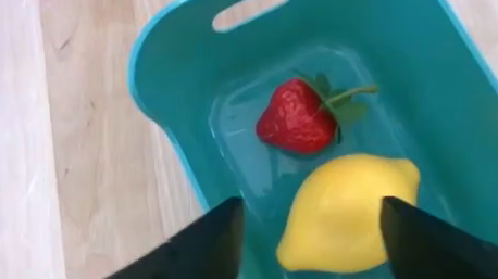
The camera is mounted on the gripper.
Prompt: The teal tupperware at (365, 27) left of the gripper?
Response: No.

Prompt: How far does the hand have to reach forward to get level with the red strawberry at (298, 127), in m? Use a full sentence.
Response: Depth-wise, along the approach, the red strawberry at (298, 127) lies in front of the fingers by 0.035 m.

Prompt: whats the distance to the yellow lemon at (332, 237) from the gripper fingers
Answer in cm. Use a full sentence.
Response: The Euclidean distance from the gripper fingertips to the yellow lemon at (332, 237) is 0.9 cm.

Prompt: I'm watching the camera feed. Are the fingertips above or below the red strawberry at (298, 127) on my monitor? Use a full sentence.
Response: In the picture, the fingertips are below the red strawberry at (298, 127).

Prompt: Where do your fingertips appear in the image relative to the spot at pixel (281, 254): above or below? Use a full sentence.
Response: The fingertips appear above the spot at pixel (281, 254) in the image.

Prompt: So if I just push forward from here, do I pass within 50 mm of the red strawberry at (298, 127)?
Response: Yes.

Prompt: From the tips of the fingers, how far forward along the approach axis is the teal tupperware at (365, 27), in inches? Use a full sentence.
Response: The along-axis distance from the fingertips to the teal tupperware at (365, 27) works out to 2.4 in.

